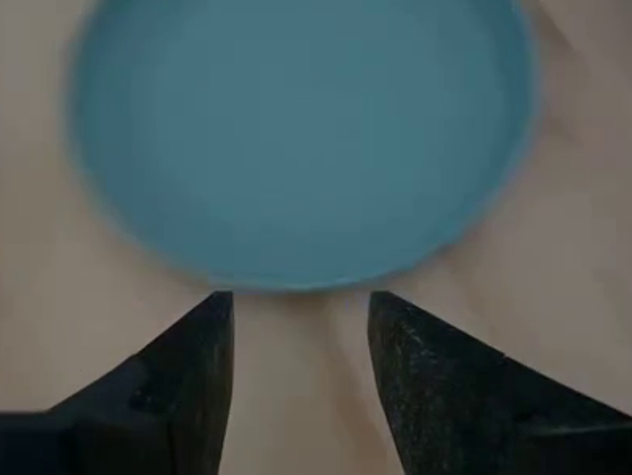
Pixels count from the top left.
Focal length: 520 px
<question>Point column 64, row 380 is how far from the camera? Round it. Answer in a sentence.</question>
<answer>It's about 7 in away.</answer>
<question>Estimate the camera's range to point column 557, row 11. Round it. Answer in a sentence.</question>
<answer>It's 10 in away.</answer>
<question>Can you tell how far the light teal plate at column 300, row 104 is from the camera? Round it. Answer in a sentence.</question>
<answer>The depth is 9 in.</answer>
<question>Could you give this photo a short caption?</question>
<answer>Gripper approaching an empty teal plate</answer>
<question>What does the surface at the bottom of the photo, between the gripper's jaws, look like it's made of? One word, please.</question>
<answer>Wood</answer>
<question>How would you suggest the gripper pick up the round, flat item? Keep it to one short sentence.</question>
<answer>Pinch it gently by the rim and keep it level as you lift.</answer>
